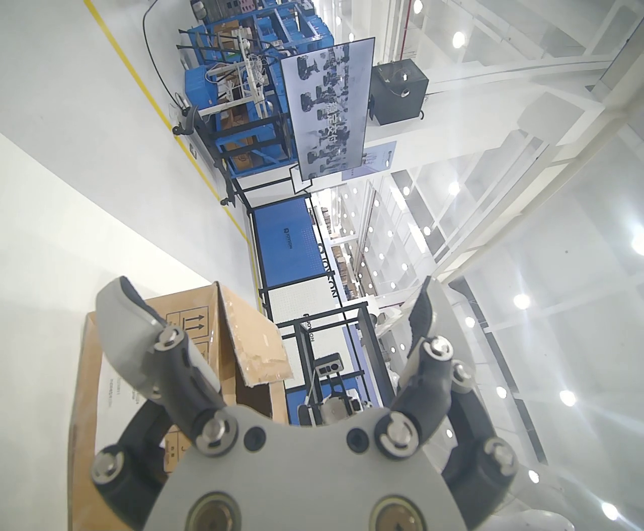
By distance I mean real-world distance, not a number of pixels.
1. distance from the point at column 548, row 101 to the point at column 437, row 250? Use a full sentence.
A string stretched from the point at column 548, row 101 to the point at column 437, row 250 would measure 2.87 m.
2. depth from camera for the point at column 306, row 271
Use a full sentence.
The point at column 306, row 271 is at a depth of 3.46 m.
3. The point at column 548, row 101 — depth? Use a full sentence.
The distance between the lens and the point at column 548, row 101 is 3.07 m.
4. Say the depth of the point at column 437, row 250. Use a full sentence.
In camera coordinates, the point at column 437, row 250 has a depth of 5.02 m.
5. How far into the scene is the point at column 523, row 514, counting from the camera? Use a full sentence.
From the viewpoint of this photo, the point at column 523, row 514 is 3.43 m away.
